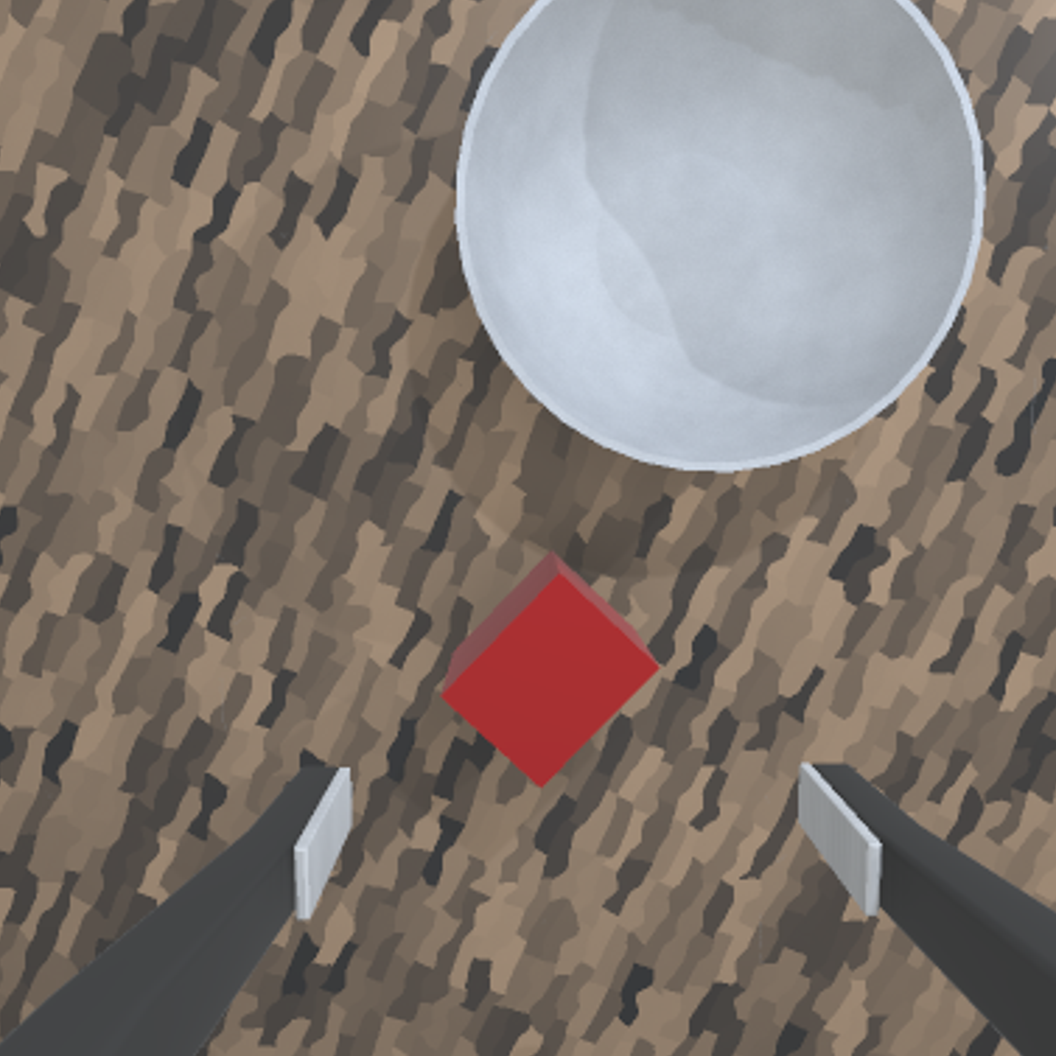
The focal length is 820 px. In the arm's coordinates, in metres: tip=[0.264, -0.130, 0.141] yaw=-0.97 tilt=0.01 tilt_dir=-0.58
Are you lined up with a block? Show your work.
Block: at (547, 670)
Going straight down, the gripper lands at: (550, 655)
Gap right in the image ≈ -0.001 m
Gap up in the image ≈ -0.005 m
Image right, in the arm's axes = (cos(yaw), sin(yaw)) = (cos(-0.97), sin(-0.97)) = (0.565, -0.825)
Image up, in the arm's axes = (-sin(yaw), cos(yaw)) = (0.825, 0.565)
Move = gap right × image right + gap up × image up = -0.001 × (0.565, -0.825) + (-0.005) × (0.825, 0.565) = (-0.005, -0.002) m
Goal = tip + move = (0.264, -0.130) + (-0.005, -0.002) = (0.259, -0.132) m
Length of the move = √((-0.005)² + (-0.002)²) = 0.005 m
Lined up (within 0.02 m)? 0.005 < 0.02, so yes
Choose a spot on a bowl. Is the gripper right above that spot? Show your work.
Bowl: at (721, 197)
Going straight down, the gripper lands at: (550, 655)
Gap right in the image ≈ 0.070 m
Gap up in the image ≈ 0.166 m
Image right, in the arm's axes = (cos(yaw), sin(yaw)) = (cos(-0.97), sin(-0.97)) = (0.565, -0.825)
Image up, in the arm's axes = (-sin(yaw), cos(yaw)) = (0.825, 0.565)
Move = gap right × image right + gap up × image up = 0.070 × (0.565, -0.825) + 0.166 × (0.825, 0.565) = (0.176, 0.036) m
Goal = tip + move = (0.264, -0.130) + (0.176, 0.036) = (0.440, -0.094) m
Length of the move = √(0.176² + 0.036²) = 0.180 m
Lined up (within 0.02 m)? 0.180 ≥ 0.02, so no
